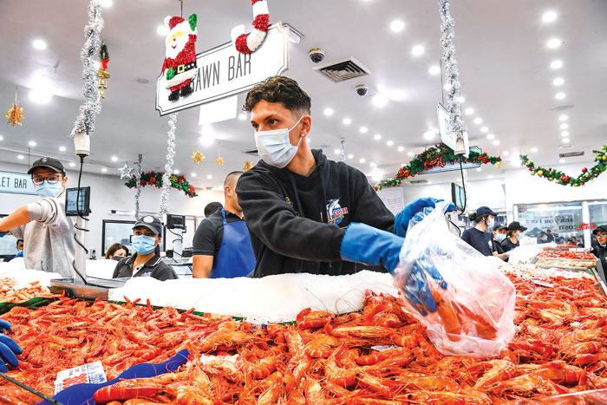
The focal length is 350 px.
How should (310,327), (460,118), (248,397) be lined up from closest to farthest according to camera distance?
1. (248,397)
2. (310,327)
3. (460,118)

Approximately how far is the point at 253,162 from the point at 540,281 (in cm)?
1121

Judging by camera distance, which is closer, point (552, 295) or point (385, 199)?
point (552, 295)

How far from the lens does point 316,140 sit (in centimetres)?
1038

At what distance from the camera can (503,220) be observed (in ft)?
50.9

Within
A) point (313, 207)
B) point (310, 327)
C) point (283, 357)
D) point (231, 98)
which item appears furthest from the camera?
point (231, 98)

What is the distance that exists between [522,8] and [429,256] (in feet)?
16.8

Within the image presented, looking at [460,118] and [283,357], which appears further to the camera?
[460,118]

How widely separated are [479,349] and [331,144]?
10188mm

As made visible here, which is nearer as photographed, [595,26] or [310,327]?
[310,327]

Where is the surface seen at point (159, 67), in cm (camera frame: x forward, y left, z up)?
(573, 236, 221)

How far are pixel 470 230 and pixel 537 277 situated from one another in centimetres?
396

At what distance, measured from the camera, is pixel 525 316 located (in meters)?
1.24

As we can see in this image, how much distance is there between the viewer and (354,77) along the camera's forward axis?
625cm

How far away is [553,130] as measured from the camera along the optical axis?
9602 mm

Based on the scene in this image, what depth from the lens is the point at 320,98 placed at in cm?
725

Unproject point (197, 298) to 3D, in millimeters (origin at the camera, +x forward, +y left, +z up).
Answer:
(1509, 456, -413)

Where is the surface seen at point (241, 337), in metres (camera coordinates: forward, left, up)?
(1.01, 0.18, -0.39)

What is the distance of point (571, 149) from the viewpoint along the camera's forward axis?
1172 cm

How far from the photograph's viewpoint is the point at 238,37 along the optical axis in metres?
2.45

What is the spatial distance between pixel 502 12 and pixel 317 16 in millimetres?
2397

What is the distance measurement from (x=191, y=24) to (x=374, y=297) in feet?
8.84

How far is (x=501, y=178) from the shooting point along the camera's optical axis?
15898 millimetres
